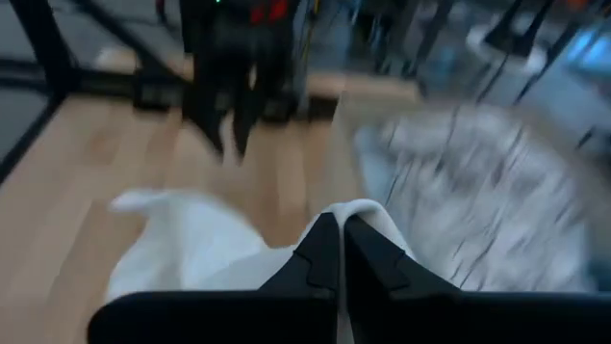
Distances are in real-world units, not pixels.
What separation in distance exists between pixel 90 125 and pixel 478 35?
1.733 m

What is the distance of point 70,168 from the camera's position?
462 mm

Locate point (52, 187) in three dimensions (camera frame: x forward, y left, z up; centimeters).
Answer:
(43.5, 35.6, -2.2)

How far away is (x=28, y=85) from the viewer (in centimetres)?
55.3

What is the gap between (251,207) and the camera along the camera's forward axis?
18.76 inches

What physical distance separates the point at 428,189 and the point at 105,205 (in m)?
0.419

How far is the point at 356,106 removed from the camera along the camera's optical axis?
37.2cm

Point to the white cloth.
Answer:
(369, 215)

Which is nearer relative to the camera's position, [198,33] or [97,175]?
[198,33]

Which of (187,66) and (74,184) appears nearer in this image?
(74,184)

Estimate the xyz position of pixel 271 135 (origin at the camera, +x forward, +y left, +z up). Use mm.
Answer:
(601, 65, 70)

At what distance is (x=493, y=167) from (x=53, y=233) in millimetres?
519

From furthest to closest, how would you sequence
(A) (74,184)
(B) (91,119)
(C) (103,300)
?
(B) (91,119) → (A) (74,184) → (C) (103,300)

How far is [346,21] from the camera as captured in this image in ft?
9.867

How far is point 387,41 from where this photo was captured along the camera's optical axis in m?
2.509

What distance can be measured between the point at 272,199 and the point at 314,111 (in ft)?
0.827

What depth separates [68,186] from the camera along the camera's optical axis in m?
0.441

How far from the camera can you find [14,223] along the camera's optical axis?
0.391m
